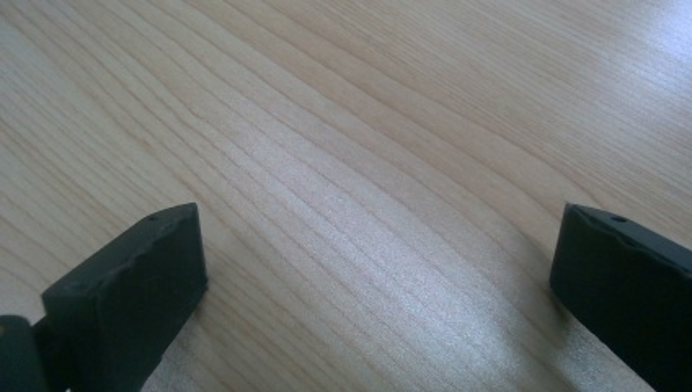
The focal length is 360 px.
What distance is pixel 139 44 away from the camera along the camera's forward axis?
0.449 feet

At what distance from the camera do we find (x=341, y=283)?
97 mm

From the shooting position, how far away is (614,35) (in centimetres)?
13.9

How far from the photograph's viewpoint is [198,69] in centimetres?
13.1

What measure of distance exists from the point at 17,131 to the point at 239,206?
84 mm

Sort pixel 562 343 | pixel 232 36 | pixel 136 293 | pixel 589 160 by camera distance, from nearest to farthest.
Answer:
pixel 136 293
pixel 562 343
pixel 589 160
pixel 232 36

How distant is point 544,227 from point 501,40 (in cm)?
7.8

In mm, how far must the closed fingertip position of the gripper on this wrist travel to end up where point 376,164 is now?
17

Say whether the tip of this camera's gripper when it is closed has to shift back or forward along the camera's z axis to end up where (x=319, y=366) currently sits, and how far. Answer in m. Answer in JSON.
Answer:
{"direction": "back", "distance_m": 0.024}

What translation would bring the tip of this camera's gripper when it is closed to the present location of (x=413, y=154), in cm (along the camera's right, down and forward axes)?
(1.3, -2.0, 0.2)

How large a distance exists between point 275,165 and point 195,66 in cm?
5.5

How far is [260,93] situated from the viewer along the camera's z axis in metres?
0.126

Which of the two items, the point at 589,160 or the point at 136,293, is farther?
the point at 589,160

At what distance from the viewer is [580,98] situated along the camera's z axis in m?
0.125

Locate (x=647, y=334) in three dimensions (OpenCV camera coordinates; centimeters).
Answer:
(5.4, 2.5, 6.3)

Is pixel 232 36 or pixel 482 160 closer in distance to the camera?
pixel 482 160

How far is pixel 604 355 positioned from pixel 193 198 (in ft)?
0.396

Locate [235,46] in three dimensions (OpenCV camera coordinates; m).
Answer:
(-0.042, -0.057, 0.136)

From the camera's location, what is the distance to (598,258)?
0.231 feet

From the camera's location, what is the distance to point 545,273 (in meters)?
0.098

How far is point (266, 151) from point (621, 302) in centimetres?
9.8

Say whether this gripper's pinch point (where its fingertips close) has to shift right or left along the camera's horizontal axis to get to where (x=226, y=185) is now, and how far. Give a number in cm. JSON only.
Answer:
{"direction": "left", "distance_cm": 4.6}

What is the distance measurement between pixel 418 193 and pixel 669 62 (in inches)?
4.44

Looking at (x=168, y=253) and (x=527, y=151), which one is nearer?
(x=168, y=253)

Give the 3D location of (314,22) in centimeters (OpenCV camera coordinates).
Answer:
(-1.3, -7.0, 14.2)

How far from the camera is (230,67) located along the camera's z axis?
0.131 m

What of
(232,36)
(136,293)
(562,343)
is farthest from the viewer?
(232,36)
